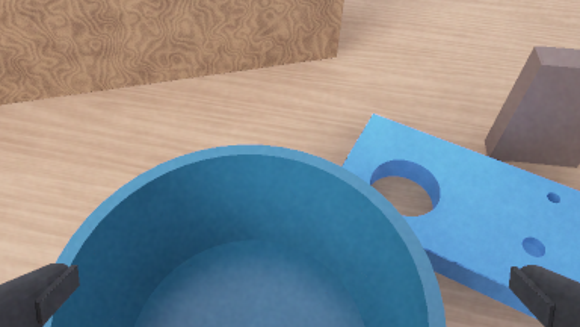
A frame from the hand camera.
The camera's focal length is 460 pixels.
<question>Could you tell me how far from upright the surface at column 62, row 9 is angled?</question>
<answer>0 deg</answer>
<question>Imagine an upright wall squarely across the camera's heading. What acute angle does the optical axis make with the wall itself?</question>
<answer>39 deg</answer>
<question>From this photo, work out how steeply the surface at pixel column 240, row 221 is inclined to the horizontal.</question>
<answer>75 deg</answer>
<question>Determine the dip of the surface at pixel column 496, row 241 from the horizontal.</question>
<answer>0 deg</answer>
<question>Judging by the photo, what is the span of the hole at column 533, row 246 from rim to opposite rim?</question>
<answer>0.01 meters</answer>
